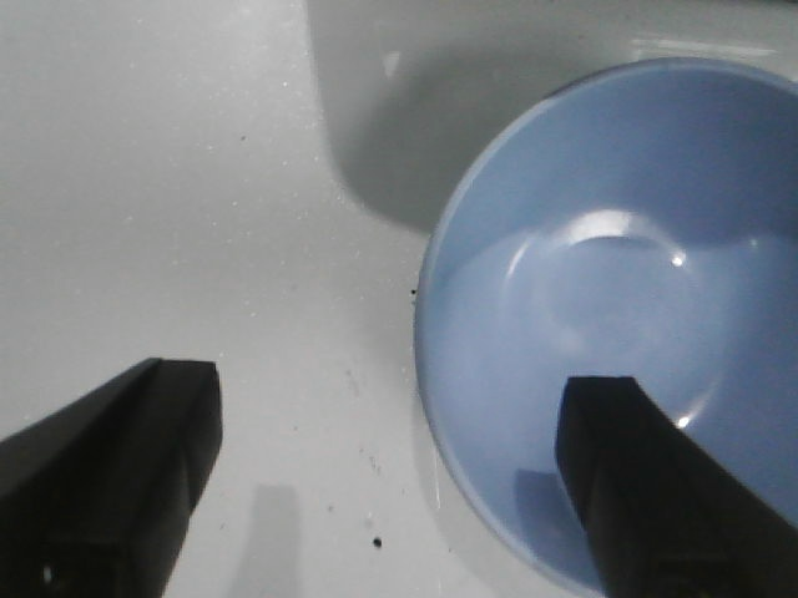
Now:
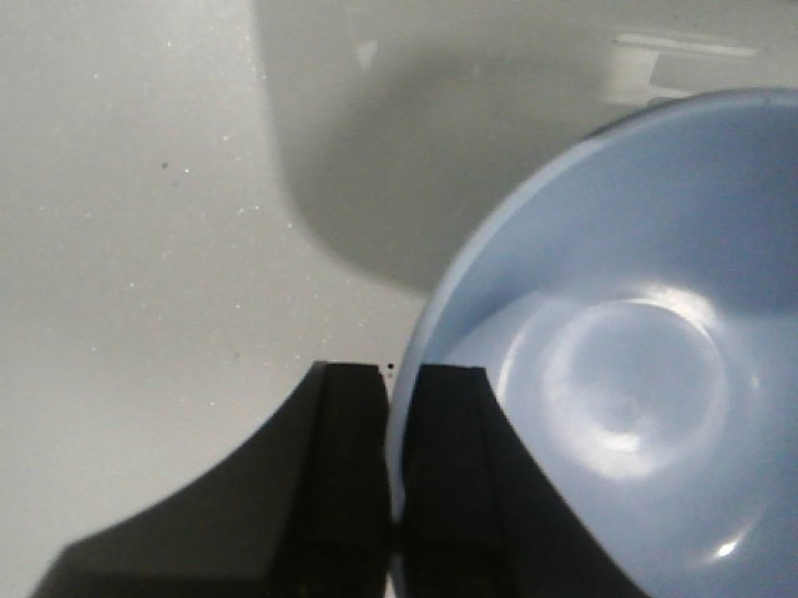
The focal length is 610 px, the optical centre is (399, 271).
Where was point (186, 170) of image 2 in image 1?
[257, 142]
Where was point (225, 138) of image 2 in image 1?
[286, 119]
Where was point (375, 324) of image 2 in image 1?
[400, 261]
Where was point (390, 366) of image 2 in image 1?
[413, 292]
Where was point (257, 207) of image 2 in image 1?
[310, 171]
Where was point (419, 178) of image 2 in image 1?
[435, 148]
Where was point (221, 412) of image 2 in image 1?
[280, 329]
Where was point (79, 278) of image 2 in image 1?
[174, 224]
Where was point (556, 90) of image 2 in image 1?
[541, 80]
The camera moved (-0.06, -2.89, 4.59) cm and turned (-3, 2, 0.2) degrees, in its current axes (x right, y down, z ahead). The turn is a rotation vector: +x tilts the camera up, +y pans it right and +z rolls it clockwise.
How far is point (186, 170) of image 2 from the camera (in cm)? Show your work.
In image 1: (257, 142)
Lens distortion: small
Corrected for the turn = (257, 142) rotated by (3, -2, -0.2) degrees = (232, 107)
Shift in y = 107 − 170 = -63 px
Pixels from centre = 107 − 271 = -164 px
Depth = (focal length × move down − pixels from centre × move ahead) / shift = (610 × (-2.89) − (-164) × 4.59) / (-63) = (-1762.9 − (-752.76)) / (-63) = -1010.14 / (-63) = 16.0 cm
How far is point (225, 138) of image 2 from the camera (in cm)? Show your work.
In image 1: (286, 119)
Lens distortion: small
Corrected for the turn = (286, 119) rotated by (3, -2, -0.2) degrees = (261, 84)
Shift in y = 84 − 138 = -54 px
Pixels from centre = 84 − 271 = -187 px
Depth = (focal length × move down − pixels from centre × move ahead) / shift = (610 × (-2.89) − (-187) × 4.59) / (-54) = (-1762.9 − (-858.33)) / (-54) = -904.57 / (-54) = 16.8 cm
